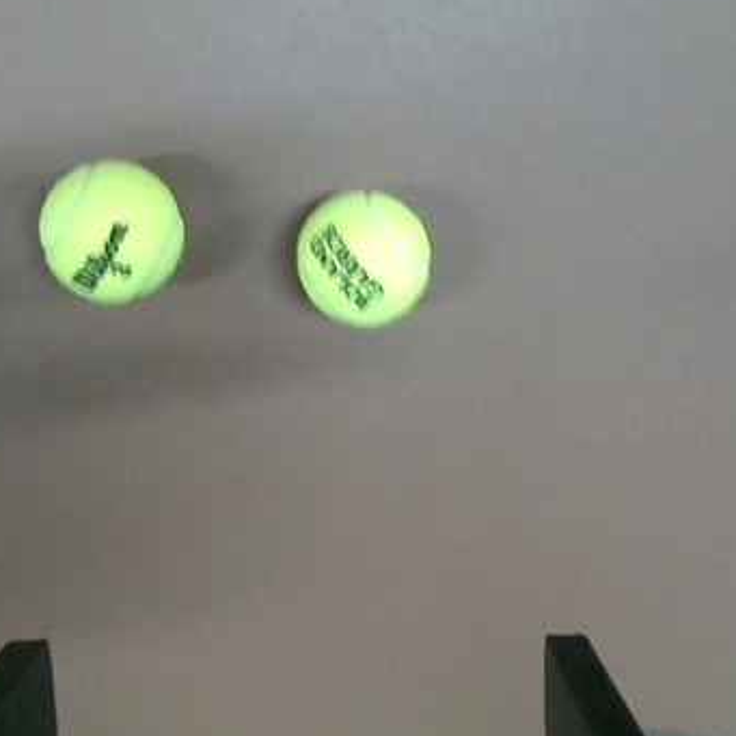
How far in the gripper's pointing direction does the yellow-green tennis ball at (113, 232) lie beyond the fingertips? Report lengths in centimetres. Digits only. 23.3
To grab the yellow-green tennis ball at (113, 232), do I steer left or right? left
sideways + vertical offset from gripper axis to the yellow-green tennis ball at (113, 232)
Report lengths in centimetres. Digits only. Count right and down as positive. -9.8, -8.7
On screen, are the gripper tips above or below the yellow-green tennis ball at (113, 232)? below
